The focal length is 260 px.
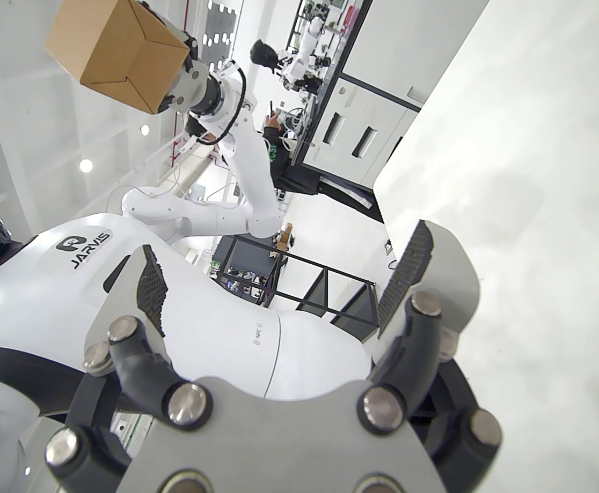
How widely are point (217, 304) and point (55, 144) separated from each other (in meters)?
5.208

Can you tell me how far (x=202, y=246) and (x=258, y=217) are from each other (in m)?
5.059

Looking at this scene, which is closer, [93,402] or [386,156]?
[93,402]

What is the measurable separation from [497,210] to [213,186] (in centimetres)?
625.3

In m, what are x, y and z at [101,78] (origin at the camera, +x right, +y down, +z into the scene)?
(-0.172, -0.145, 0.197)

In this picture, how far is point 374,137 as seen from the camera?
936 mm

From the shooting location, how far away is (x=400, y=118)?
2.825ft

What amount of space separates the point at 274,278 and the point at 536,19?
6.114 ft

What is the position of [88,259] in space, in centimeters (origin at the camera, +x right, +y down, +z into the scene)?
(-28.4, 1.8, 32.7)

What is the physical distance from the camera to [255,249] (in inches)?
84.74

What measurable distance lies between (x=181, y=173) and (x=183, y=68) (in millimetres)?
6786

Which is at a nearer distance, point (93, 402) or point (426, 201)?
point (93, 402)

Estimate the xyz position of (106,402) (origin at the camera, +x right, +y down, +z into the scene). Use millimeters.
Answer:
(-54, 44, 70)

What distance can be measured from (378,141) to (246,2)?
22.077 feet

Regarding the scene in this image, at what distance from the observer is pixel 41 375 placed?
0.277m

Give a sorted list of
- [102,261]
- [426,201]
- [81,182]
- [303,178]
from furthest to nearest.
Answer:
[81,182] > [303,178] > [426,201] > [102,261]

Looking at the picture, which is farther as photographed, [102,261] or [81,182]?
[81,182]

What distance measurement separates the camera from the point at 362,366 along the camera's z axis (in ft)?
1.588

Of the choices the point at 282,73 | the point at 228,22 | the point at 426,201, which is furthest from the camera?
the point at 228,22

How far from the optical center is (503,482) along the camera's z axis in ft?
0.805

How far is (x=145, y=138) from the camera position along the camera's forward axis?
5407 millimetres

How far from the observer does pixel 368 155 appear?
3.275ft

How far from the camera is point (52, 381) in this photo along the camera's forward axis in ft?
0.926
